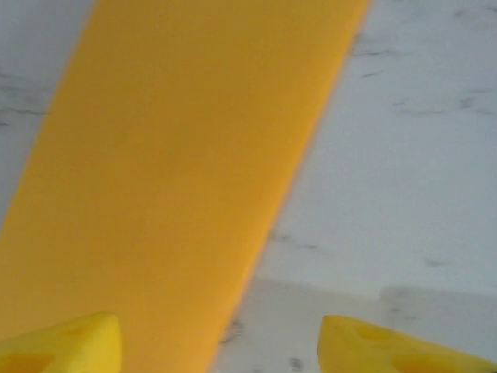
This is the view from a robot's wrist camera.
[INFO] the paper plane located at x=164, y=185 left/right of gripper: left
[INFO] fingers to the paper plane forward along the gripper's axis: 5.3 cm
